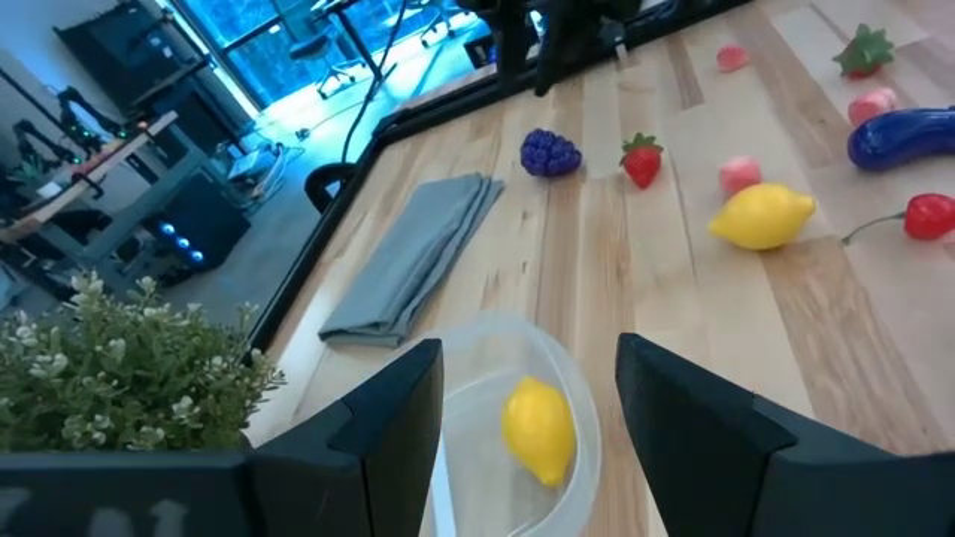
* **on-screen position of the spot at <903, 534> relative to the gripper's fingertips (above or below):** below
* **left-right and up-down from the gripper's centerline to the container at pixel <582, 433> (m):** right by 0.04, down by 0.11
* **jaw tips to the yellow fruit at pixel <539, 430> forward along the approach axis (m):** 0.12
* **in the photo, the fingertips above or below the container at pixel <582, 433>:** above
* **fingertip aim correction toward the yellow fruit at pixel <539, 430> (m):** right by 0.02, down by 0.12
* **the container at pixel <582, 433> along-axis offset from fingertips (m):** 0.11
